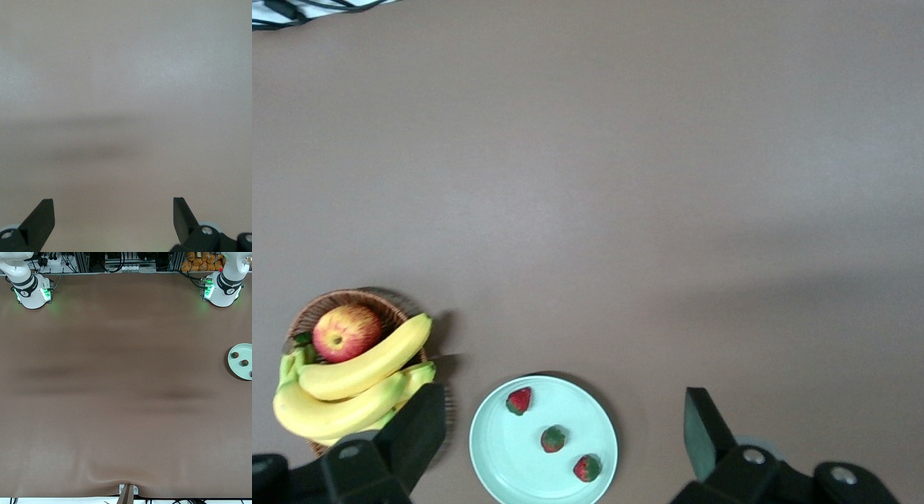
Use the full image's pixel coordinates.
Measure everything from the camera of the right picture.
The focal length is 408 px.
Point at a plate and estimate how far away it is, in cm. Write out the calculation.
Location: (499, 440)
Endpoints: (469, 439), (616, 439)
Apparent size = 616 - 469 = 147 px
Physical size ≈ 19.9 cm
Depth = focal length · physical size / apparent size = 408 · 19.9 / 147 = 55.2 cm
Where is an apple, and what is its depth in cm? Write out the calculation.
Location: (347, 331)
Endpoints: (335, 309), (357, 354)
Apparent size = √((357 - 335)² + (354 - 309)²) = 50 px
Physical size ≈ 6.3 cm
Depth = focal length · physical size / apparent size = 408 · 6.3 / 50 = 51.4 cm
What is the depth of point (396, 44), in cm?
53.7
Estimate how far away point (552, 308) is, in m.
0.544
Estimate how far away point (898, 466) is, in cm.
51.2
